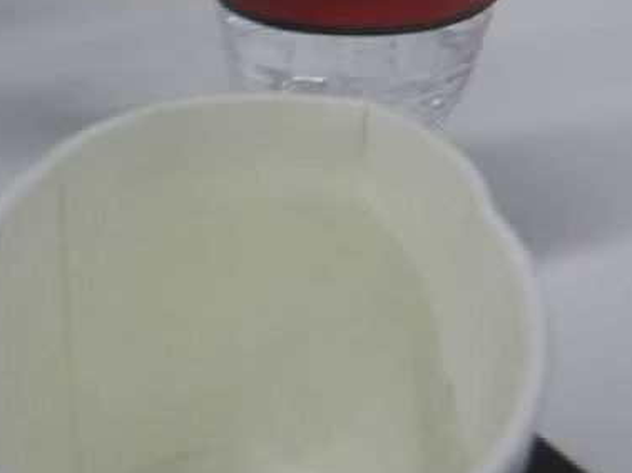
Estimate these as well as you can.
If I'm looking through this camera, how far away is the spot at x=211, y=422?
~144 mm
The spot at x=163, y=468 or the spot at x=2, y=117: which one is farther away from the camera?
the spot at x=2, y=117
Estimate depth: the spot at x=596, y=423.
~246 mm
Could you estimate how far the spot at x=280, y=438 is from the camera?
~147 mm
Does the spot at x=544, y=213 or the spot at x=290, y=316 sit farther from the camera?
the spot at x=544, y=213
